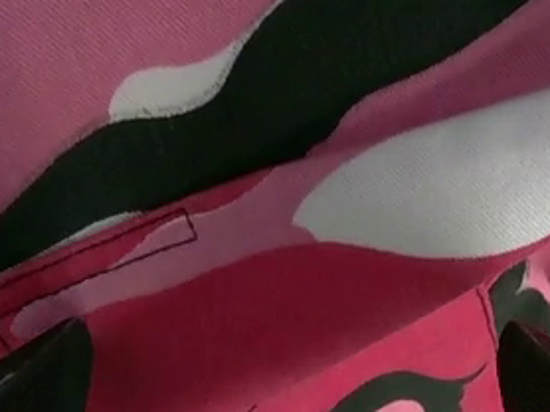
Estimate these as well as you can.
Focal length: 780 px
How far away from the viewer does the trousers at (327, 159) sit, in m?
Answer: The camera is 0.14 m from the trousers at (327, 159).
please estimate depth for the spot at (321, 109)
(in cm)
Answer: 14 cm or so.
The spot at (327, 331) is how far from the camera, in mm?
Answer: The camera is 150 mm from the spot at (327, 331).
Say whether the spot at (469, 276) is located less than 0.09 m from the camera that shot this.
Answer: no
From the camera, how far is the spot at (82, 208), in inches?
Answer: It's 6 in away.
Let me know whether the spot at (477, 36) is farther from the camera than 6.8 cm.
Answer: yes
